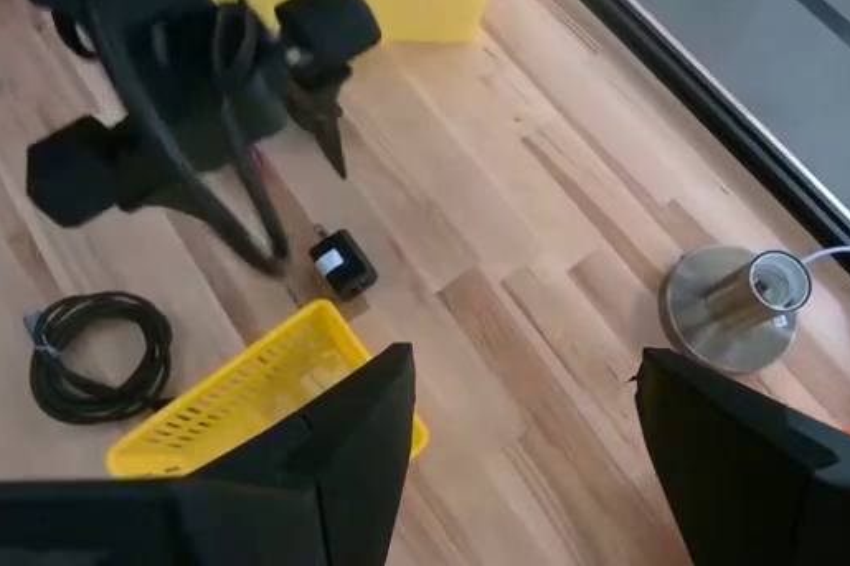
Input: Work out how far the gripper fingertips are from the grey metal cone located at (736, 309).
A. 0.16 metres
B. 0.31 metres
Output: B. 0.31 metres
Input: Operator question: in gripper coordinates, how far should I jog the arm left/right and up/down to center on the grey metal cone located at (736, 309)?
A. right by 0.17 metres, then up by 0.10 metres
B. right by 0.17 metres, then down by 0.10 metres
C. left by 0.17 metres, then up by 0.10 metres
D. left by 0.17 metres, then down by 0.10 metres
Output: B. right by 0.17 metres, then down by 0.10 metres
